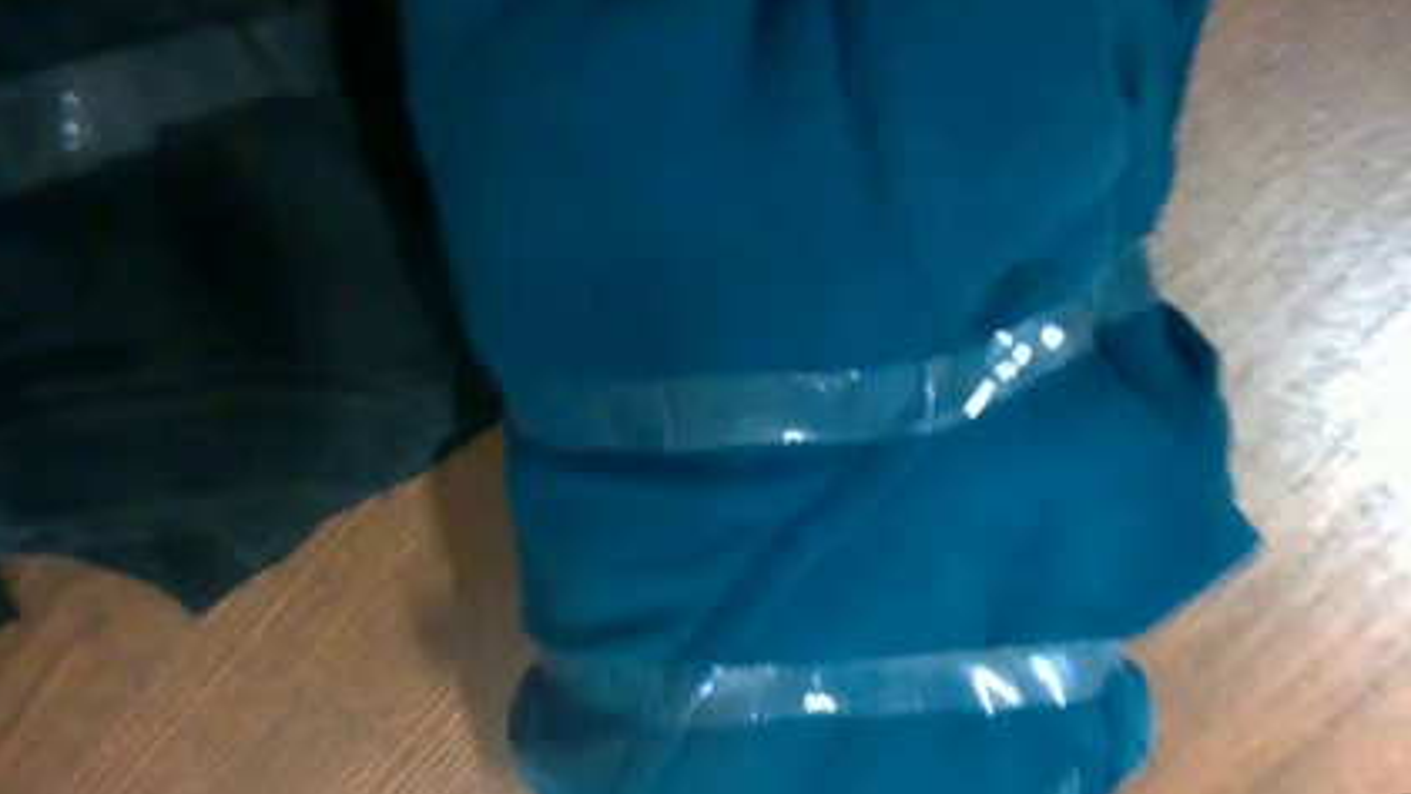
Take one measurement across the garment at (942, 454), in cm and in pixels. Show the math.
Real size ≈ 12.6 cm
Edges: (511, 488), (1226, 433)
Apparent size = √((1226 - 511)² + (488 - 433)²) = 717 px
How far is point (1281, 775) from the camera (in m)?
0.280
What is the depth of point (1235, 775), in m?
0.279
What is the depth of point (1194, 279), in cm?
24.0
